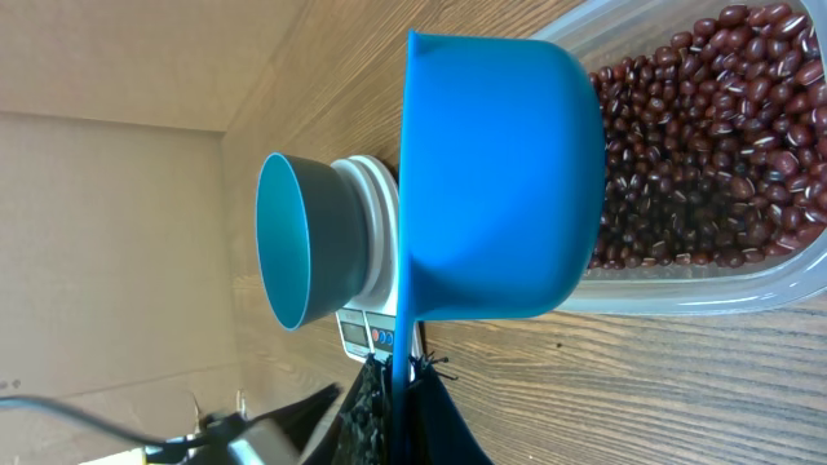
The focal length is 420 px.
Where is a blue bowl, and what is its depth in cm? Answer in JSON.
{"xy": [312, 230], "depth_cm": 32.7}
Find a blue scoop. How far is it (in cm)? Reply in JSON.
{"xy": [504, 154], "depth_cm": 8.9}
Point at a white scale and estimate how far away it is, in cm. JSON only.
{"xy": [366, 318], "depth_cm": 43.9}
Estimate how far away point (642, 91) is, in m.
0.178
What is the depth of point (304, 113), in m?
0.605
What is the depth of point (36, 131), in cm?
89.3
